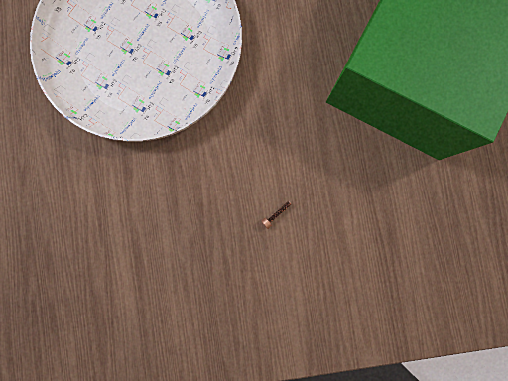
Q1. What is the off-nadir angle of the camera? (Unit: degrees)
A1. 5

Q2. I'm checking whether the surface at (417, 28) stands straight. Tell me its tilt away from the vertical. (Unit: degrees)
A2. 90

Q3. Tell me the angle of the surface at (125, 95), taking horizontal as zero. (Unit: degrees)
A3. 0

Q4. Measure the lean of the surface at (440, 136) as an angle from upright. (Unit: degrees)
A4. 0

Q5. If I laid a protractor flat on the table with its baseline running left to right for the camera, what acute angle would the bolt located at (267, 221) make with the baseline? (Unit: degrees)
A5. 41

